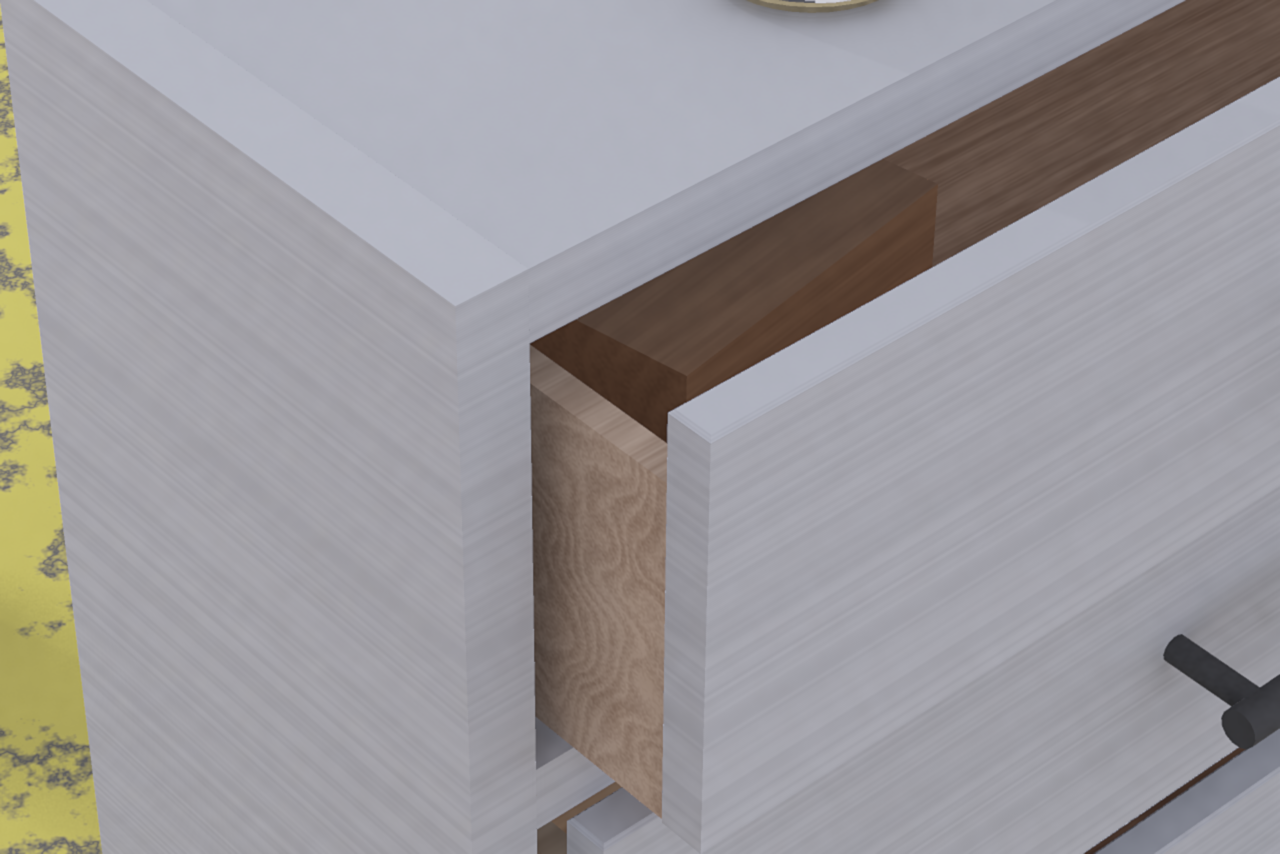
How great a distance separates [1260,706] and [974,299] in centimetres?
21.2

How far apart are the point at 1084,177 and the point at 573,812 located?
208 millimetres

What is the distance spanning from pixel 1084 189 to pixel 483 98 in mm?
123

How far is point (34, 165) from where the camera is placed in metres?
0.80

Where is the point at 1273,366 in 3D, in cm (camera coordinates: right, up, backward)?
(14.0, 1.3, -82.2)

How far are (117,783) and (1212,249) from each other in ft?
1.01

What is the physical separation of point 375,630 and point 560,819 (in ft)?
0.63

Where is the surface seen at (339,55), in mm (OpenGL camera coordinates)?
(-61, 76, -753)

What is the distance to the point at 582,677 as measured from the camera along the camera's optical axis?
2.526 ft

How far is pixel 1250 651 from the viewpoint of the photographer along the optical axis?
3.120ft

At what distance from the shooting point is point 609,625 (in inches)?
29.61

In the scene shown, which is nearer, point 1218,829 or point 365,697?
point 365,697

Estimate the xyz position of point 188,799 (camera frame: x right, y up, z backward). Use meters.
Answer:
(-0.108, -0.089, -0.883)

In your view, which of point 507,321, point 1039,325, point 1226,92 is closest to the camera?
point 507,321

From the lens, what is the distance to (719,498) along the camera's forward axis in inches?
27.59

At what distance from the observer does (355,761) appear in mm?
803

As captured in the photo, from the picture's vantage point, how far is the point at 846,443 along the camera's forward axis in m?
0.72

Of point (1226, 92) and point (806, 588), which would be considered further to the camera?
point (1226, 92)

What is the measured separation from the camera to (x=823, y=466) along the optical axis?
2.361ft

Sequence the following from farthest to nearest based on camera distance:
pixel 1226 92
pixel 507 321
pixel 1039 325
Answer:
1. pixel 1226 92
2. pixel 1039 325
3. pixel 507 321

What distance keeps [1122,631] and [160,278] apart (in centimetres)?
26.2

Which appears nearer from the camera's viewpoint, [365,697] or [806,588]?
[806,588]

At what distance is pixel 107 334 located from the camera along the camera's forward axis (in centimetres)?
80.9
